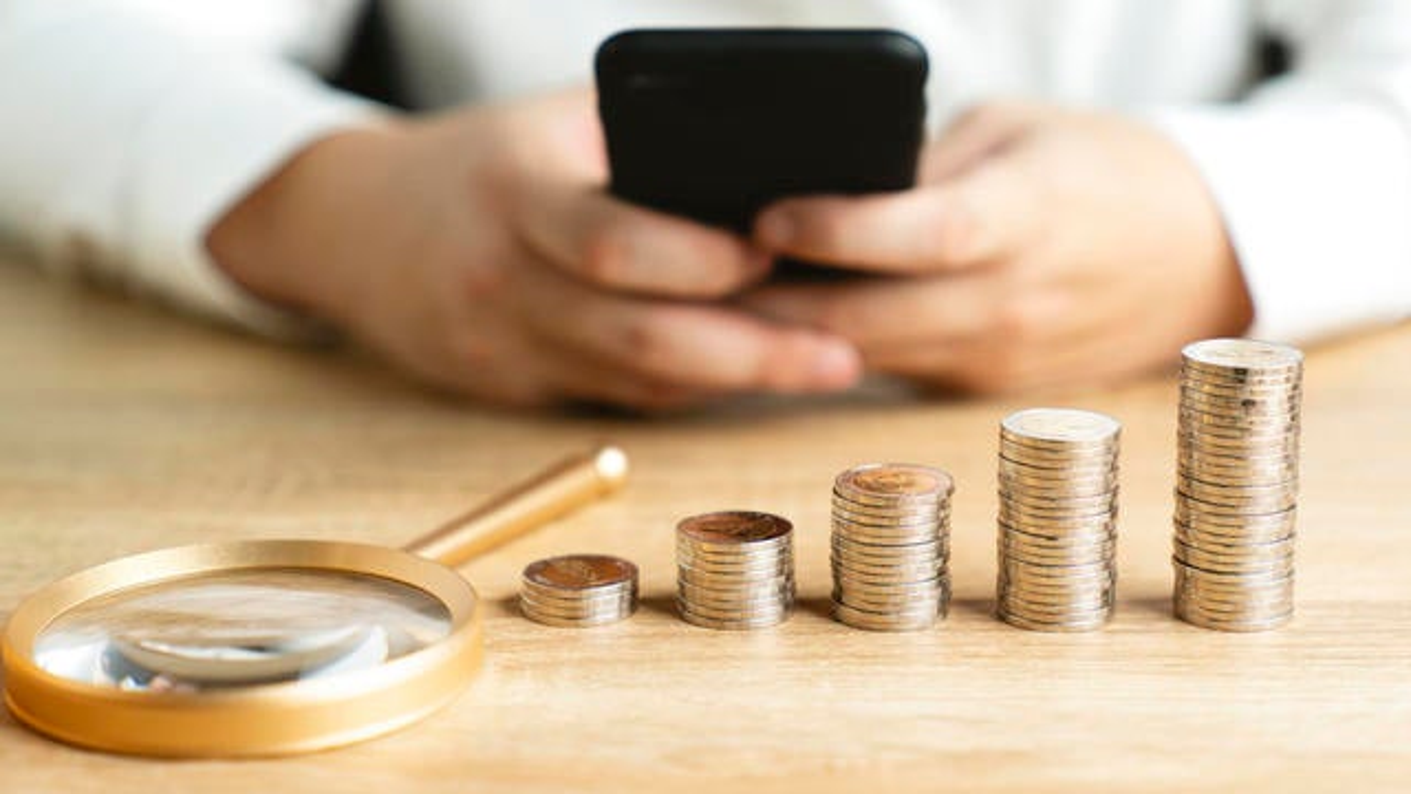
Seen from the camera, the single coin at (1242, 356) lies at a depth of 59.3 centimeters.
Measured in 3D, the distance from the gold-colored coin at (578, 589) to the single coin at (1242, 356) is 14.5 centimeters.
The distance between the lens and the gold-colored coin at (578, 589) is 60.1 centimeters.
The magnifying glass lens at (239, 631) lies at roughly 55.2 centimeters from the camera.
